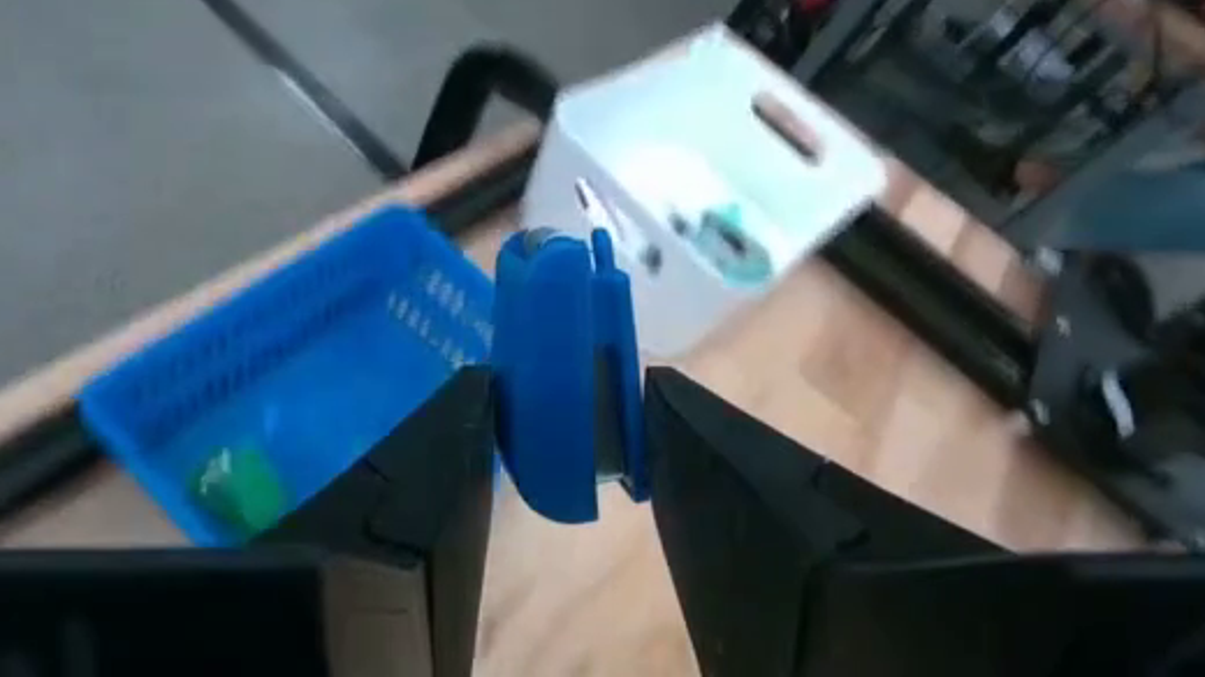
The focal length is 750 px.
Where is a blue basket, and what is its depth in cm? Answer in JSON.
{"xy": [293, 376], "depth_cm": 32.1}
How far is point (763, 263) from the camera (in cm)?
43.6
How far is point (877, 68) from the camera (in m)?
2.325
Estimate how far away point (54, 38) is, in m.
1.521
